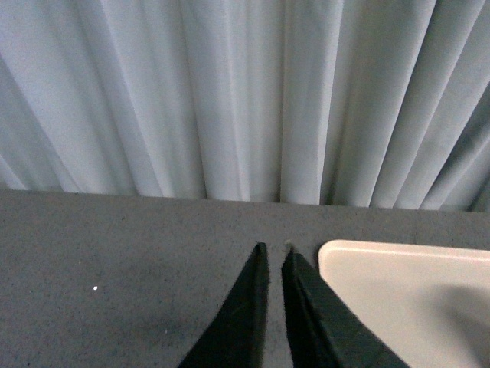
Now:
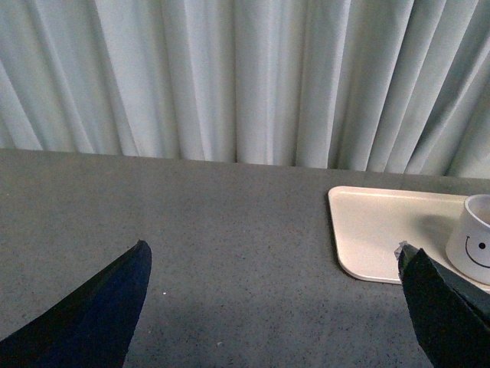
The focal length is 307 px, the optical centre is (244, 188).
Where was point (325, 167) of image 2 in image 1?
[317, 202]
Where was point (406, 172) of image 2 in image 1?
[423, 207]
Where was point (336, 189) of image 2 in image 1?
[329, 245]
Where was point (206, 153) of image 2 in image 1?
[164, 189]
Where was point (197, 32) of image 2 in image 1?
[129, 35]
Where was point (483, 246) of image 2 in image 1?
out of view
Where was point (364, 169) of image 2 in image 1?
[367, 205]
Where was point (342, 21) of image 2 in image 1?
[332, 12]
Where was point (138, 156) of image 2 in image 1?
[80, 193]
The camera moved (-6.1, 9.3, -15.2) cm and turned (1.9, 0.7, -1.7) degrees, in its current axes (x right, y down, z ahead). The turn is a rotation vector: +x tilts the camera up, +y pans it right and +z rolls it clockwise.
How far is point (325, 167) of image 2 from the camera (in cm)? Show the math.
Same point in image 1: (317, 202)
Lens distortion: small
With the camera's turn undone = (317, 202) rotated by (-1.9, -0.7, 1.7) degrees = (313, 214)
Shift in y = 214 - 167 = 47 px
Pixels from centre = 214 - 188 = 26 px
Depth = (focal length * move down - pixels from centre * move ahead) / shift = (307 * 9.3 - 26 * (-15.2)) / 47 = (2855.1 - (-395.2)) / 47 = 3250.3 / 47 = 69.2 cm
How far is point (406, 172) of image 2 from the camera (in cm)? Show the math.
Same point in image 1: (423, 207)
Lens distortion: small
With the camera's turn undone = (423, 207) rotated by (-1.9, -0.7, 1.7) degrees = (418, 222)
Shift in y = 222 - 172 = 50 px
Pixels from centre = 222 - 188 = 34 px
Depth = (focal length * move down - pixels from centre * move ahead) / shift = (307 * 9.3 - 34 * (-15.2)) / 50 = (2855.1 - (-516.8)) / 50 = 3371.9 / 50 = 67.4 cm
